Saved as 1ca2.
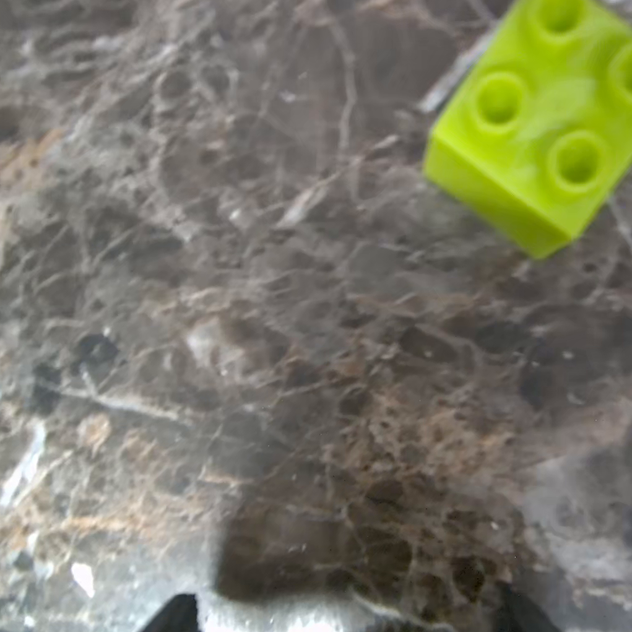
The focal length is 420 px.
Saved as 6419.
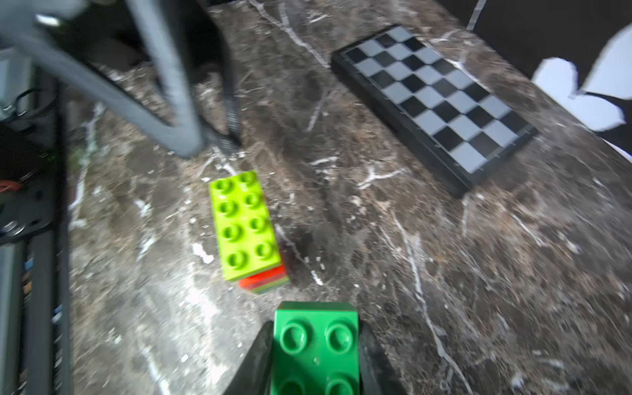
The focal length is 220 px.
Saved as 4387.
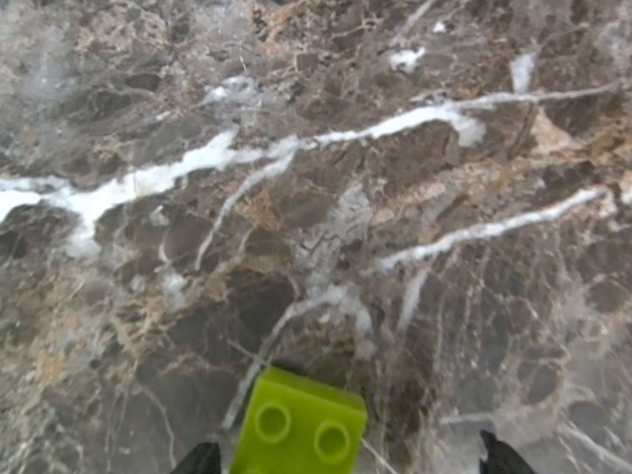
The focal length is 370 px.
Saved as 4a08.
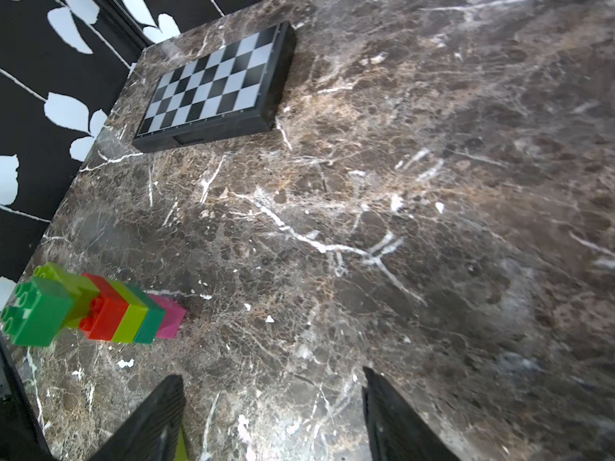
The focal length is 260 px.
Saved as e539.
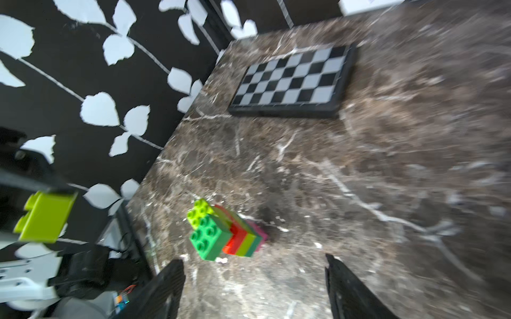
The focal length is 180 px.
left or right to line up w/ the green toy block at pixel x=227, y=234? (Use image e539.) left
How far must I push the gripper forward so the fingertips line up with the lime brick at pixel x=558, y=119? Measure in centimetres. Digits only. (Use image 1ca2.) 2.0
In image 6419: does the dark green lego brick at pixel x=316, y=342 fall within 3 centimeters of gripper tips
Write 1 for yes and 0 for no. 1
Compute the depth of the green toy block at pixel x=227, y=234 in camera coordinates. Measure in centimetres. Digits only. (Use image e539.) 18.3
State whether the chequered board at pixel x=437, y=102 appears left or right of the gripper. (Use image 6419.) right
